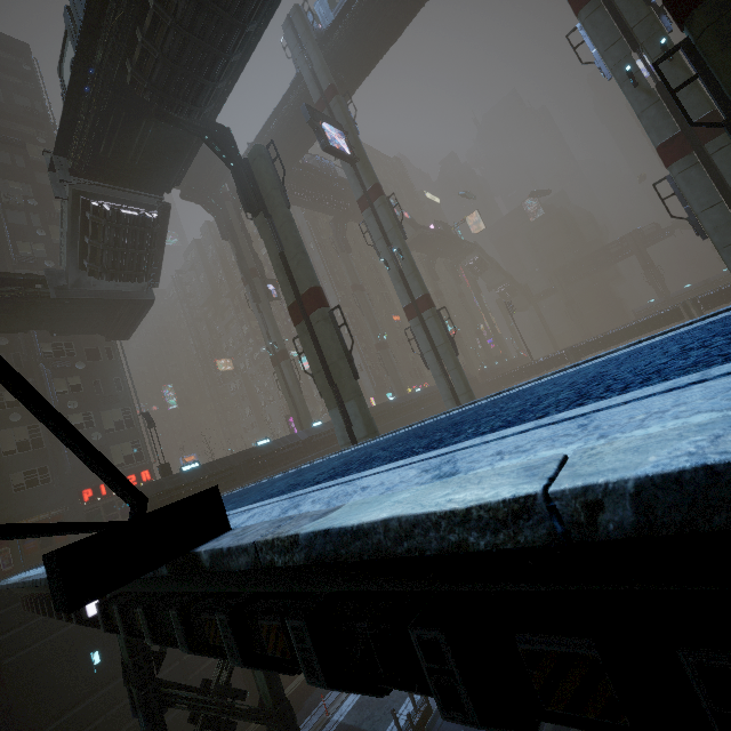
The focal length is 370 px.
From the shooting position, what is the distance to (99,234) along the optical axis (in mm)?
19719

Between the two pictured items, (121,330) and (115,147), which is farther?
(121,330)

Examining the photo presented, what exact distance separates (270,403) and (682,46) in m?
68.3

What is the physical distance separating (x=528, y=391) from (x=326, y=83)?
32.9 m

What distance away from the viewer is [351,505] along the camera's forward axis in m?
1.46

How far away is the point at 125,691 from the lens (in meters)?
16.8

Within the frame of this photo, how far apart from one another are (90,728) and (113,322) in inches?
874

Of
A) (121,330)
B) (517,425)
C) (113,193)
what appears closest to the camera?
(517,425)

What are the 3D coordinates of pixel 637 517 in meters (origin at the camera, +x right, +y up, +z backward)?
(0.51, -0.29, -0.69)

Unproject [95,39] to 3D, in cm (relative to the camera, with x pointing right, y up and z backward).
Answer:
(-1043, 1260, -1412)

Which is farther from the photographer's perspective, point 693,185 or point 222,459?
point 222,459

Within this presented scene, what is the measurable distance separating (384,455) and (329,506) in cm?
132

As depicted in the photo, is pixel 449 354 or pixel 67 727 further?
pixel 449 354

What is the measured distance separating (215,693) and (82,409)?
27097 mm

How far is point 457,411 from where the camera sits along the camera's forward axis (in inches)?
206

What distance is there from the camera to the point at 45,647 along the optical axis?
15633mm

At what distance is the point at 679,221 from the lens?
77.2 m

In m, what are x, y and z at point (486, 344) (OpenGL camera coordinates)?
(25.30, 4.44, -76.75)

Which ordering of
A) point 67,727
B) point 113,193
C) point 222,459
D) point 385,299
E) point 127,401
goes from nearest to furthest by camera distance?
point 67,727 < point 113,193 < point 222,459 < point 127,401 < point 385,299

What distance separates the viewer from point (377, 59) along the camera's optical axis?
31766mm

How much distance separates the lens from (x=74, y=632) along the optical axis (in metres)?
16.4

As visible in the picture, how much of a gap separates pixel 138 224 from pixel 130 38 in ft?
29.2

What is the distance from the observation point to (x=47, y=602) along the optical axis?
36.2 feet
